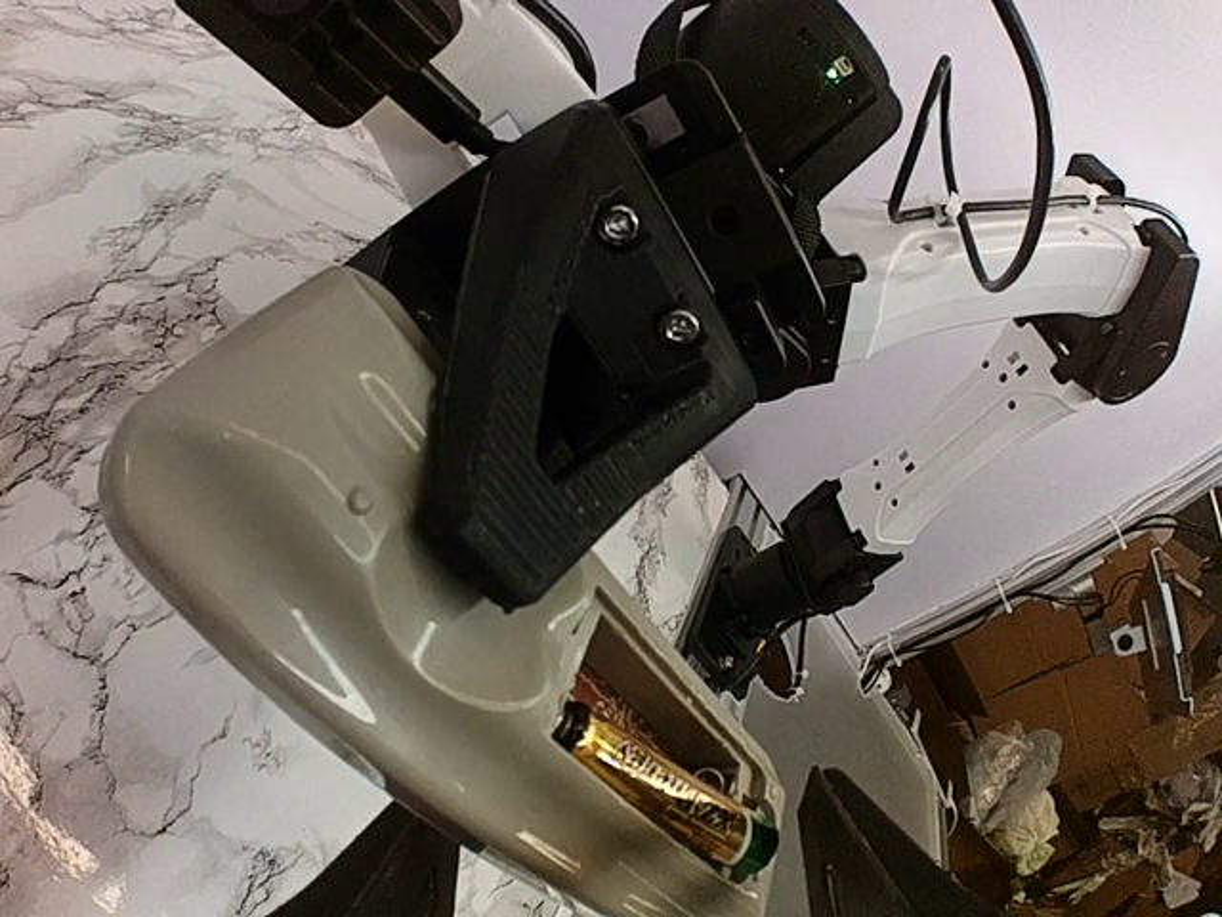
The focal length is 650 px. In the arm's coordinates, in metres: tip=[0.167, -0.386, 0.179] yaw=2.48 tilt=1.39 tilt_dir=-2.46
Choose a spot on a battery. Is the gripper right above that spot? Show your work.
Battery: at (715, 826)
Spot straight below the gripper: (629, 806)
Error right in the picture ~ 0.004 m
Error up in the picture ~ -0.006 m
Picture right, in the arm's axes = (cos(yaw), sin(yaw)) = (cos(2.48), sin(2.48)) = (-0.789, 0.614)
Picture up, in the arm's axes = (-sin(yaw), cos(yaw)) = (-0.614, -0.789)
Move = error right * picture right + error up * picture up = 0.004 * (-0.789, 0.614) + (-0.006) * (-0.614, -0.789) = (0.001, 0.007) m
Target = tip + move = (0.167, -0.386) + (0.001, 0.007) = (0.168, -0.379) m
Length of the move = sqrt(0.001**2 + 0.007**2) = 0.007 m
Lined up (within 0.02 m)? 0.007 < 0.02, so yes
